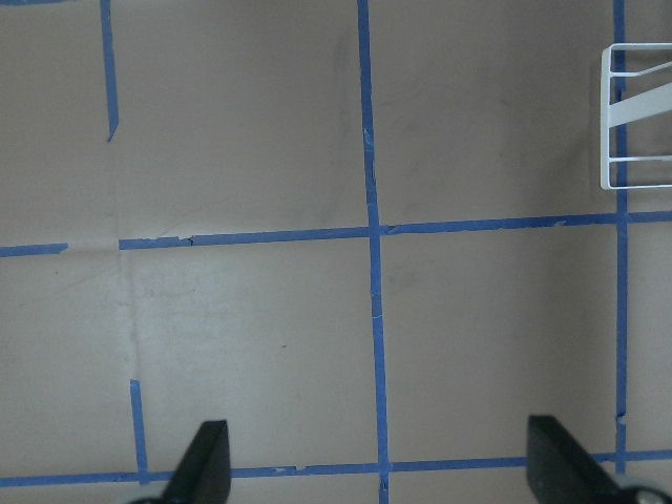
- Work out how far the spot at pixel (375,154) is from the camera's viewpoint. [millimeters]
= 467
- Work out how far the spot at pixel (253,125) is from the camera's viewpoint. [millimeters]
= 466
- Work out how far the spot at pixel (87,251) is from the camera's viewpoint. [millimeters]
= 479
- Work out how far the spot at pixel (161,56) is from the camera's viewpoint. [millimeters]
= 461
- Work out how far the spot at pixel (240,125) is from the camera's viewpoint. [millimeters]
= 466
